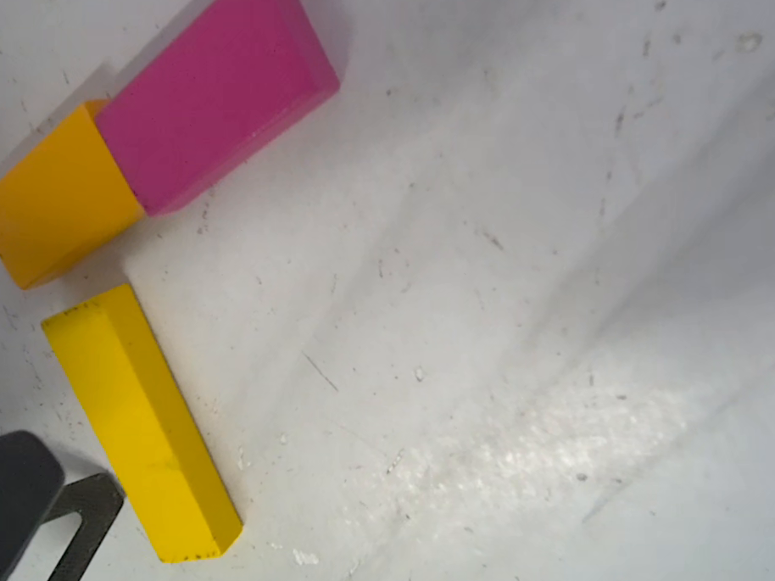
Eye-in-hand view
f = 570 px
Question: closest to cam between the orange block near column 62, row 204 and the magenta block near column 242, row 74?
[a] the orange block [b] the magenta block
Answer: [b] the magenta block

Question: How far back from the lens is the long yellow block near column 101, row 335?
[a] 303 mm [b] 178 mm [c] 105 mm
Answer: [b] 178 mm

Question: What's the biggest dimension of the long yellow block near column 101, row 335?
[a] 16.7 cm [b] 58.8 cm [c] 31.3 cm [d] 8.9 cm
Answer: [d] 8.9 cm

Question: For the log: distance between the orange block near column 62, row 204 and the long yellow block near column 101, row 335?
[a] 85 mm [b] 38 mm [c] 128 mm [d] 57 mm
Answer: [b] 38 mm

